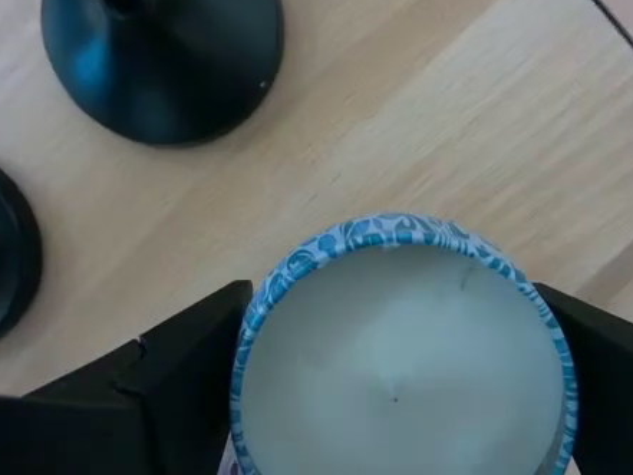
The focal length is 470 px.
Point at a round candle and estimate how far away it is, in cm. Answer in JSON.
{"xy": [396, 349], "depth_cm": 7.8}
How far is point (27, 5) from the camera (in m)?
0.156
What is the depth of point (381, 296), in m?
0.077
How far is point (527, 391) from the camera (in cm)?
7.7
